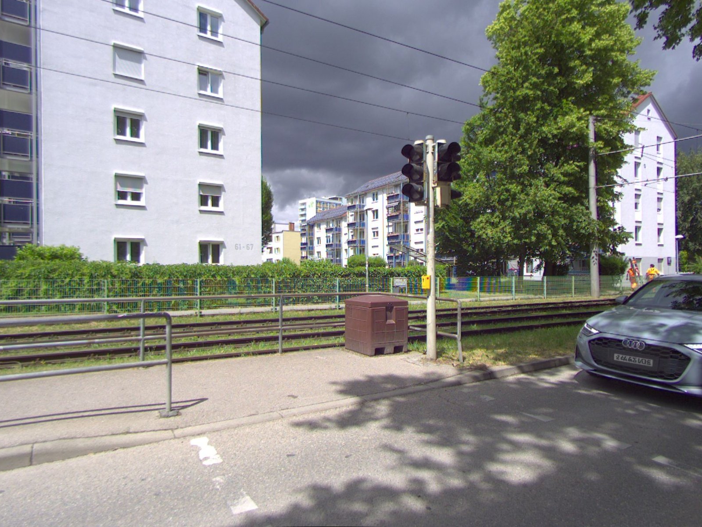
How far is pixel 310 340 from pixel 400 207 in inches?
2106

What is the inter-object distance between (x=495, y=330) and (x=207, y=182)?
16.1 meters

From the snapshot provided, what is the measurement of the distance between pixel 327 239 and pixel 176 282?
216 feet

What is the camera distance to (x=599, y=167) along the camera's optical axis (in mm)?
26124

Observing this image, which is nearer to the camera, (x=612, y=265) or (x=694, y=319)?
(x=694, y=319)

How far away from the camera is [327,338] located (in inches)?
365

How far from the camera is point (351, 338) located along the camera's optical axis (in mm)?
6878

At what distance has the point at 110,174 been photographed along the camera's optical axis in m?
18.6

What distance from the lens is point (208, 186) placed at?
69.7 ft

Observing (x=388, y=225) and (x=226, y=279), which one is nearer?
(x=226, y=279)

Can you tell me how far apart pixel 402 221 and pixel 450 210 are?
3771cm

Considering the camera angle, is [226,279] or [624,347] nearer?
[624,347]

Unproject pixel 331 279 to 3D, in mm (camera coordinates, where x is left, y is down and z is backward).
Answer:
(802, 656, -17721)

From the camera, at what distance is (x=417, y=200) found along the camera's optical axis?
6.23m

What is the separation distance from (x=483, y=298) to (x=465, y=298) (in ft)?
3.68

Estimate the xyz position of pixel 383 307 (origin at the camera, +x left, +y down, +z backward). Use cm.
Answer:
(-49, 65, -676)

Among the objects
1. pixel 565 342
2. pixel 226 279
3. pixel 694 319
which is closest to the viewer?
pixel 694 319

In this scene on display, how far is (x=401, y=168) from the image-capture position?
6303mm

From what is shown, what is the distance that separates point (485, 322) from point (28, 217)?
18.6 meters

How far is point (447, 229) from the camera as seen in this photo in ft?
87.3

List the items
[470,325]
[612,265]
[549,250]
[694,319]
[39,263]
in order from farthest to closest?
[612,265]
[549,250]
[39,263]
[470,325]
[694,319]

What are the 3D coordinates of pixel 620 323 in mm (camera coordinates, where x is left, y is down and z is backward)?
(-3478, 755, -5777)

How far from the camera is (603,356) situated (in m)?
5.99
